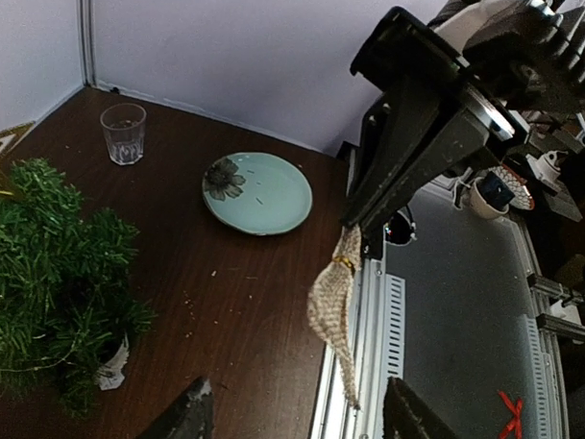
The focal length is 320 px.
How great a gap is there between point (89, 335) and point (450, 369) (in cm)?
50.9

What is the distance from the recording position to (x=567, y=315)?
1.903ft

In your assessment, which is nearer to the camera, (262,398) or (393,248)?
(262,398)

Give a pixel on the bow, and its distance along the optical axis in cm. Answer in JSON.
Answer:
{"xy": [334, 295], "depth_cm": 11.2}

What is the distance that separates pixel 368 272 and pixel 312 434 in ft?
0.923

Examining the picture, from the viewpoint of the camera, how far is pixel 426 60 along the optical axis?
133 millimetres

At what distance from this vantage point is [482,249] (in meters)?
0.659

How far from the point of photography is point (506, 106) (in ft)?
0.348

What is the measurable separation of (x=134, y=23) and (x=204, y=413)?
2.648ft

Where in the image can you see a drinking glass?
[125, 132]

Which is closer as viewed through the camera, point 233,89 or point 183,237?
point 183,237

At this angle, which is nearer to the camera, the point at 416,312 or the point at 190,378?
the point at 190,378

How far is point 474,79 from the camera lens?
0.439 ft

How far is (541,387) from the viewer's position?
1.496 ft

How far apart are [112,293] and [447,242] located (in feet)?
2.072

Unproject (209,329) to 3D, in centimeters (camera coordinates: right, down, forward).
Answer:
(-11.1, 14.8, 40.7)

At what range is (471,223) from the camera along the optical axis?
2.314ft

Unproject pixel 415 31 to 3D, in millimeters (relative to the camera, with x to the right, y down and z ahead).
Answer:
(60, -93, 133)

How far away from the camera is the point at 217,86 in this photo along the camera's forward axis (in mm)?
694
